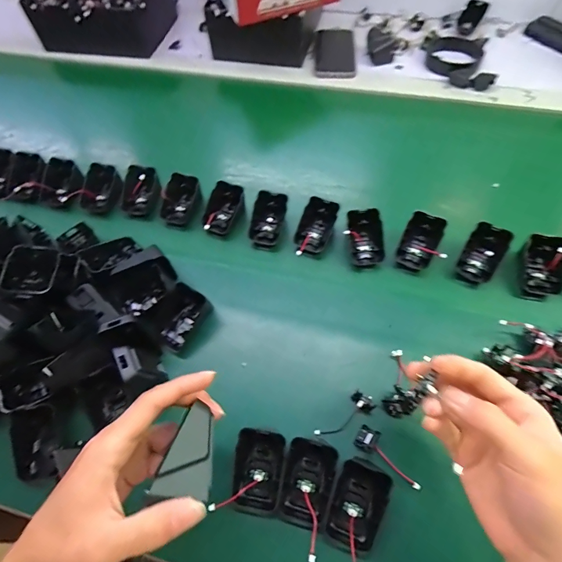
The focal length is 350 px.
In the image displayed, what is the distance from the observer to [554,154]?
2.513 feet

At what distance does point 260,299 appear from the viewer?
41.6cm

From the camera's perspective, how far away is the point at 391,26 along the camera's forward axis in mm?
682

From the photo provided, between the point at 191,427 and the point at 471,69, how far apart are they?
0.733 meters

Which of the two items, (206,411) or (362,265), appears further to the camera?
(362,265)

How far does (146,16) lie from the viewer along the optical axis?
2.062ft

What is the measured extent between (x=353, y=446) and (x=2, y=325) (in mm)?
358

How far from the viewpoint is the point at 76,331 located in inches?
13.72

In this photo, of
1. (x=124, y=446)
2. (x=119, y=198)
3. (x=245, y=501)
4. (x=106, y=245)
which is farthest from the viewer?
(x=119, y=198)

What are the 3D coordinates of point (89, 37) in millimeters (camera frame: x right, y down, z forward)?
(-352, -447, 635)

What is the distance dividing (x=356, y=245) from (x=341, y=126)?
535mm

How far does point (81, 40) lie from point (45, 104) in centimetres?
35.8

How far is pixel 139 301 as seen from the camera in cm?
42.0

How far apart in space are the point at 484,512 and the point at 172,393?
0.231 m

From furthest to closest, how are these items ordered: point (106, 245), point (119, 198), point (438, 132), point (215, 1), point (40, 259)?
point (438, 132) → point (215, 1) → point (119, 198) → point (106, 245) → point (40, 259)

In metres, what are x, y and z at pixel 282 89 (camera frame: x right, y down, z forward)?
(0.003, -0.414, 0.750)

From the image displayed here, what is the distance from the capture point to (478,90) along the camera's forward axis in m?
0.594

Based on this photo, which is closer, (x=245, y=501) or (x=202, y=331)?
(x=245, y=501)

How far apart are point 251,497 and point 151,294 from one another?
24.7 cm

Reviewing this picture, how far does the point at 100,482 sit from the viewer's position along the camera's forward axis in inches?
8.36

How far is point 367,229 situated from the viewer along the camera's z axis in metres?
0.435

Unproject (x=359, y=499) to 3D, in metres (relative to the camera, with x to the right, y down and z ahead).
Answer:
(0.071, 0.197, 0.313)

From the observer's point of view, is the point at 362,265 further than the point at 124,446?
Yes
